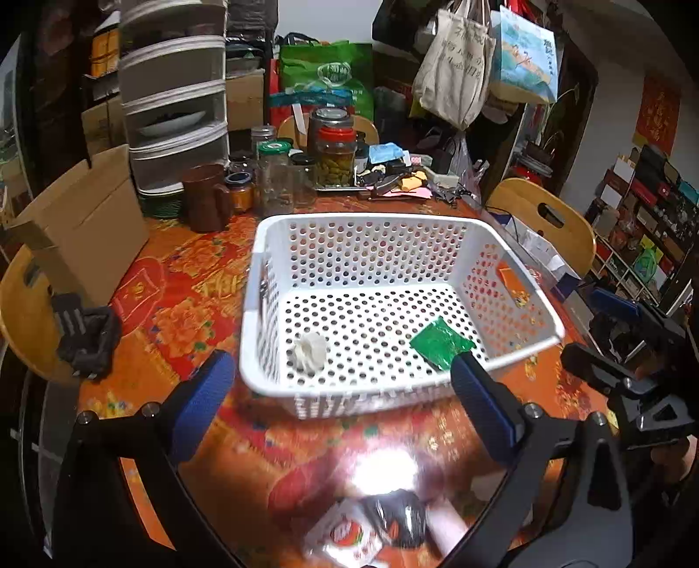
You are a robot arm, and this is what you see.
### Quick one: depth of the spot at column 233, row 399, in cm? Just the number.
26.1

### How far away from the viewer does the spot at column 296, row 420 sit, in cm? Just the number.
25.3

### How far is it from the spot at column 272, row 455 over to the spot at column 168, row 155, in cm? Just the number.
52.9

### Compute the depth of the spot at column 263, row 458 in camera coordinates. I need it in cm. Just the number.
21.8

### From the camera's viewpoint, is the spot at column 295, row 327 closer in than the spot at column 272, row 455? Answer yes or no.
no

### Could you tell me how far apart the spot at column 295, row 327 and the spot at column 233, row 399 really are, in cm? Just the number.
11.8

